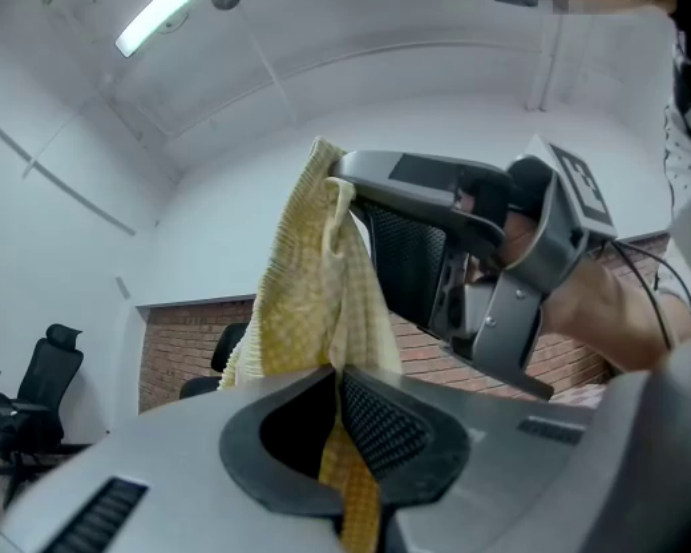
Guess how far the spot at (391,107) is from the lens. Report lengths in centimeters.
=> 138.6
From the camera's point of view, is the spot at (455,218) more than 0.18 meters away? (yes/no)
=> no
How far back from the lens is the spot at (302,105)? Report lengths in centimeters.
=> 147.4
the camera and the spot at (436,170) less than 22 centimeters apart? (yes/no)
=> yes
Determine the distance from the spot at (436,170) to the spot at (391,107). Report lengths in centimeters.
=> 192.9
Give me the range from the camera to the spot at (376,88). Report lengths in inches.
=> 53.5
